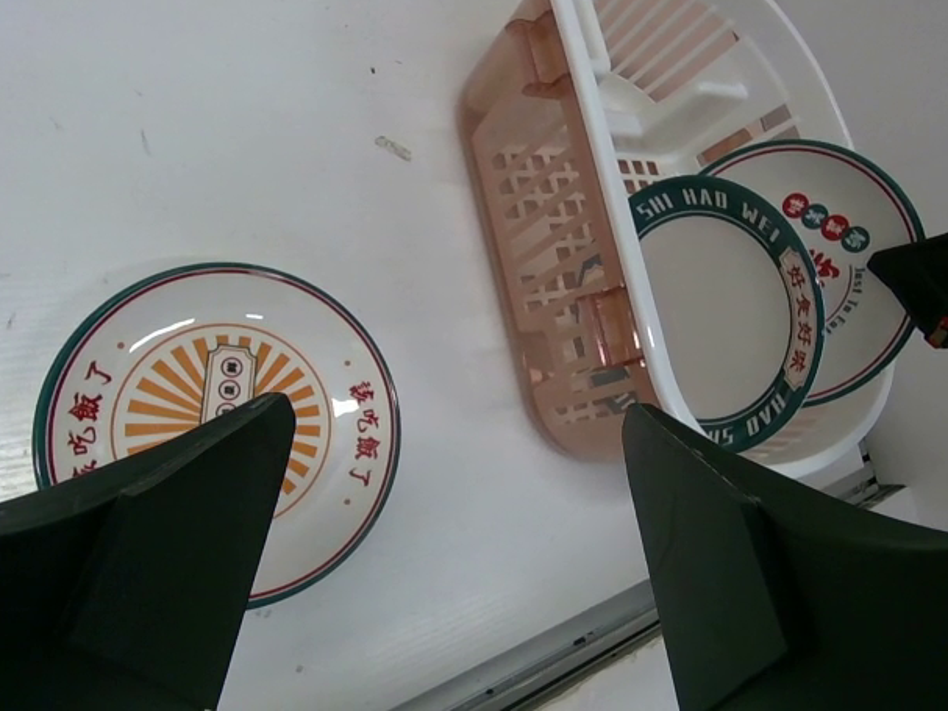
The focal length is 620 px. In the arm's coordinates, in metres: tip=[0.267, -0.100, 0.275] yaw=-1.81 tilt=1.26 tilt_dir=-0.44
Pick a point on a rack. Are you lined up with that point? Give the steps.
Rack: pixel (552, 227)
Spot straight below the gripper: (235, 483)
Offset right in the picture ≈ 0.162 m
Offset up in the picture ≈ 0.170 m
Picture right, in the arm's axes = (cos(yaw), sin(yaw)) = (cos(-1.81), sin(-1.81)) = (-0.237, -0.972)
Picture up, in the arm's axes = (-sin(yaw), cos(yaw)) = (0.972, -0.237)
Move = offset right × picture right + offset up × picture up = 0.162 × (-0.237, -0.972) + 0.170 × (0.972, -0.237) = (0.127, -0.198) m
Target = tip + move = (0.267, -0.100) + (0.127, -0.198) = (0.394, -0.298) m
Distance to move = √(0.127² + (-0.198)²) = 0.235 m
Lined up (within 0.02 m)? 0.235 ≥ 0.02, so no
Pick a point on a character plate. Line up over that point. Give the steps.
Character plate: pixel (831, 258)
Spot straight below the gripper: (235, 483)
Offset right in the picture ≈ 0.343 m
Offset up in the picture ≈ 0.161 m
Picture right, in the arm's axes = (cos(yaw), sin(yaw)) = (cos(-1.81), sin(-1.81)) = (-0.237, -0.972)
Picture up, in the arm's axes = (-sin(yaw), cos(yaw)) = (0.972, -0.237)
Move = offset right × picture right + offset up × picture up = 0.343 × (-0.237, -0.972) + 0.161 × (0.972, -0.237) = (0.075, -0.372) m
Target = tip + move = (0.267, -0.100) + (0.075, -0.372) = (0.342, -0.472) m
Distance to move = √(0.075² + (-0.372)²) = 0.379 m
Lined up to begin with (within 0.02 m)? 0.379 ≥ 0.02, so no
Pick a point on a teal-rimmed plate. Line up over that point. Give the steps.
Teal-rimmed plate: pixel (728, 313)
Spot straight below the gripper: (235, 483)
Offset right in the picture ≈ 0.274 m
Offset up in the picture ≈ 0.118 m
Picture right, in the arm's axes = (cos(yaw), sin(yaw)) = (cos(-1.81), sin(-1.81)) = (-0.237, -0.972)
Picture up, in the arm's axes = (-sin(yaw), cos(yaw)) = (0.972, -0.237)
Move = offset right × picture right + offset up × picture up = 0.274 × (-0.237, -0.972) + 0.118 × (0.972, -0.237) = (0.050, -0.294) m
Target = tip + move = (0.267, -0.100) + (0.050, -0.294) = (0.317, -0.394) m
Distance to move = √(0.050² + (-0.294)²) = 0.298 m
Lined up to begin with (within 0.02 m)? 0.298 ≥ 0.02, so no
